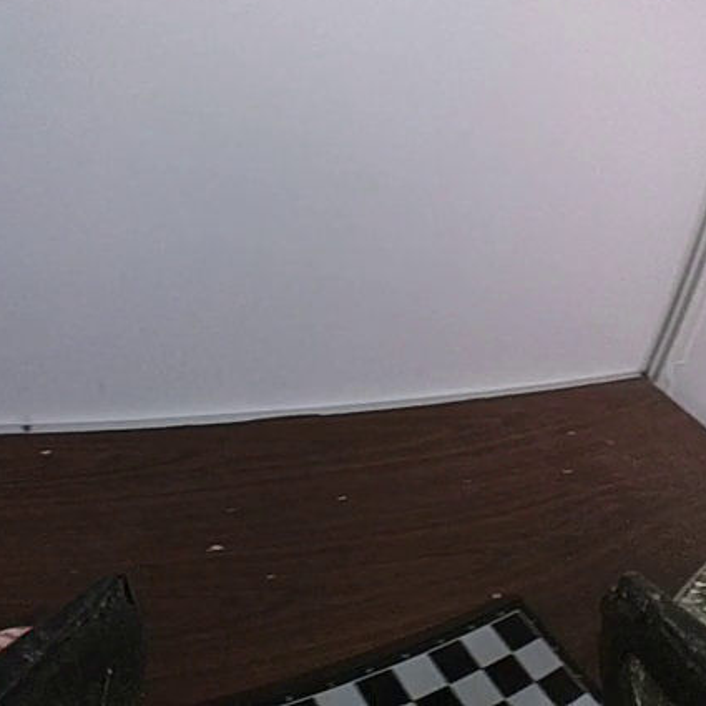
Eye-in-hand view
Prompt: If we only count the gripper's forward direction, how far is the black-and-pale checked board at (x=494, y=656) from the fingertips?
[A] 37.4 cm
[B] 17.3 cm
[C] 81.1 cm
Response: [B] 17.3 cm

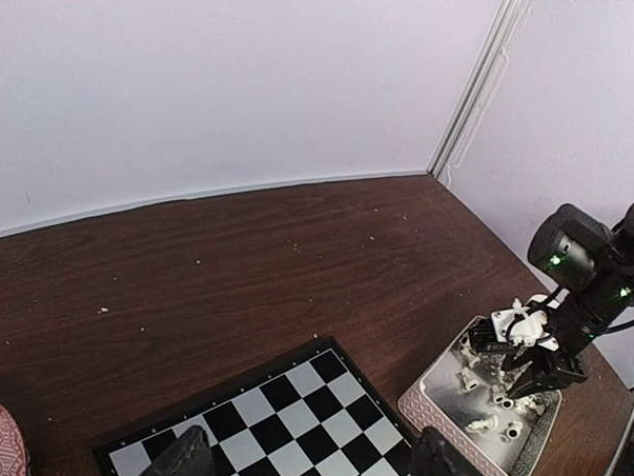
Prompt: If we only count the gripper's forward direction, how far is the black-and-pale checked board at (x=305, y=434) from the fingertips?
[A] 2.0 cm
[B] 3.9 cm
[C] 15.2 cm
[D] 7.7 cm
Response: [C] 15.2 cm

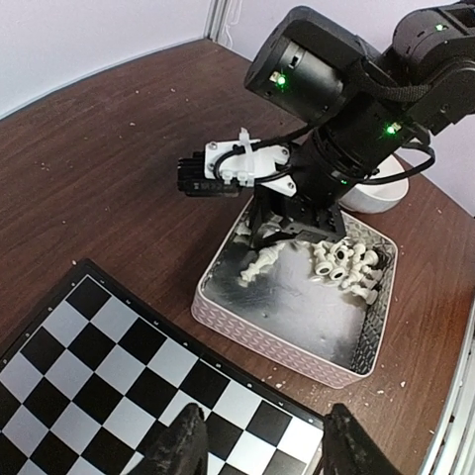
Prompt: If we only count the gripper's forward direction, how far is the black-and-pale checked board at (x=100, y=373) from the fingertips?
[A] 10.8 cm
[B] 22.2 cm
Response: [A] 10.8 cm

